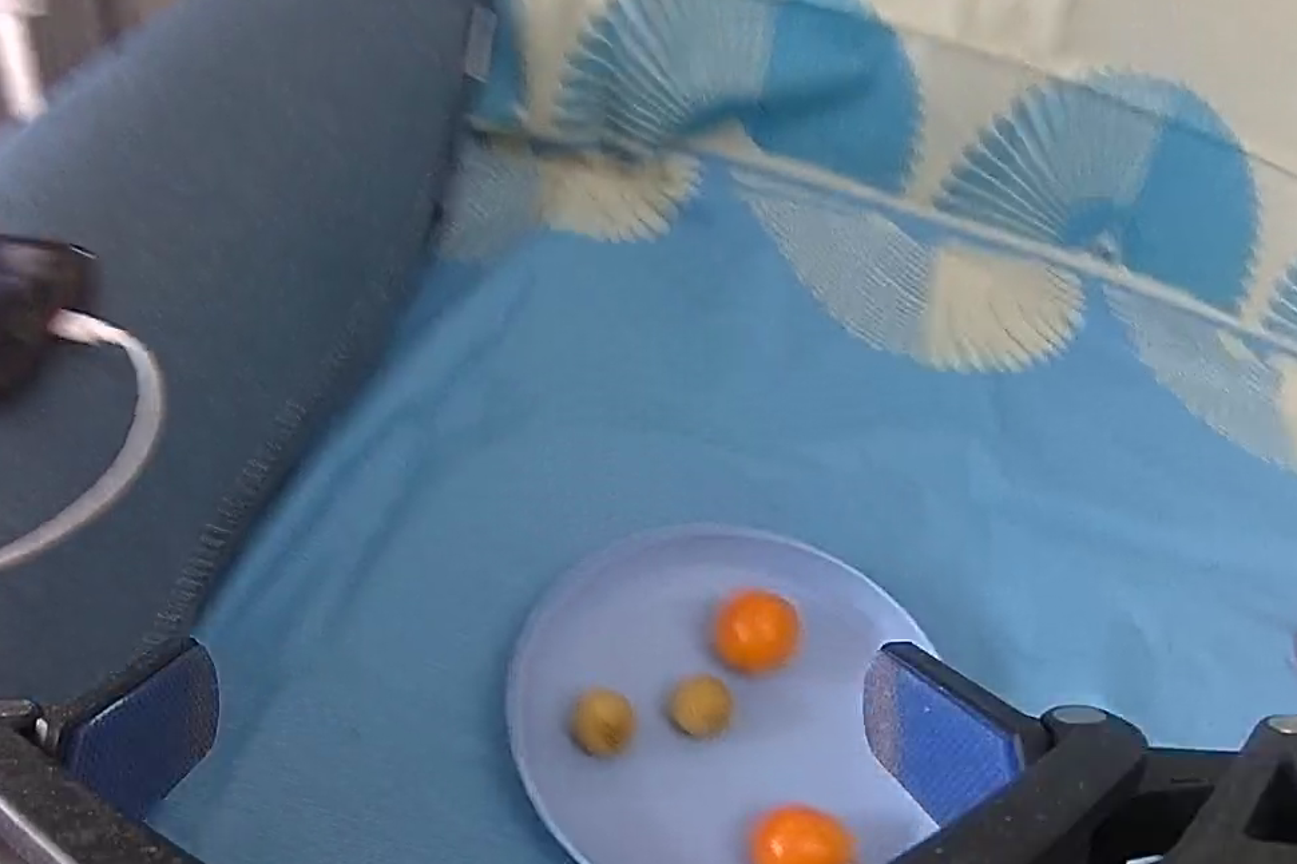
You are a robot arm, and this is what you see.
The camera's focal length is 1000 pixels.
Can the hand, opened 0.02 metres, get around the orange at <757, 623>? no
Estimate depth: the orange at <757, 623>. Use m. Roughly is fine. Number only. 0.43
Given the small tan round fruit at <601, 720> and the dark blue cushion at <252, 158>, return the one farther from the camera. dark blue cushion
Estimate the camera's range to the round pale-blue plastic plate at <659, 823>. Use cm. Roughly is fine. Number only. 38
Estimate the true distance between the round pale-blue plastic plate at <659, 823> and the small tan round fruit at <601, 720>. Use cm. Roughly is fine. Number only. 5
